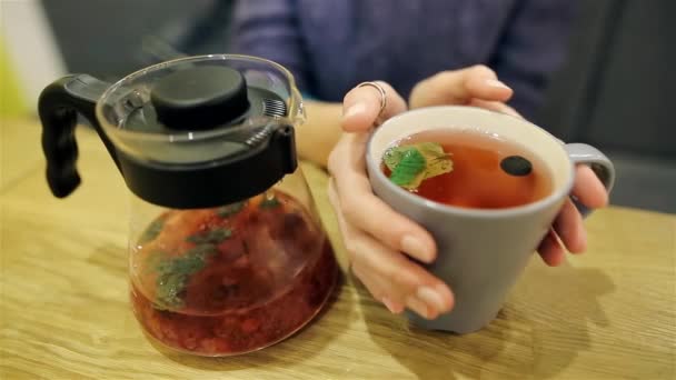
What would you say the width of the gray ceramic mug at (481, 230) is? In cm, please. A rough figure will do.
The gray ceramic mug at (481, 230) is roughly 10 cm across.
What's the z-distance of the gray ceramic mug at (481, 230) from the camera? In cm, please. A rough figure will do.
Measured from the camera, the gray ceramic mug at (481, 230) is 33 cm away.
